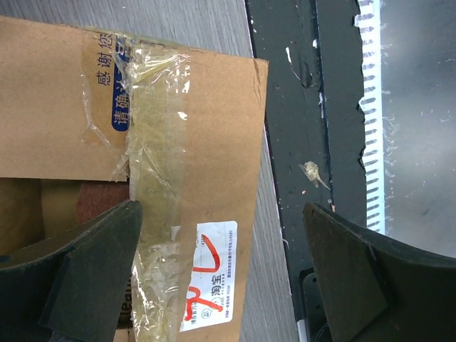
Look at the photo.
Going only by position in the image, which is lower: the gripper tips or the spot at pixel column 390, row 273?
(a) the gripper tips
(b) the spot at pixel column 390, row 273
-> (b) the spot at pixel column 390, row 273
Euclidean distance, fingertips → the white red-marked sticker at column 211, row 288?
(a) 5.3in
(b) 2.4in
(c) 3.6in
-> (b) 2.4in
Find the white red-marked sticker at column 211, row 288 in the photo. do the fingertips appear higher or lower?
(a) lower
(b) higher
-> (b) higher
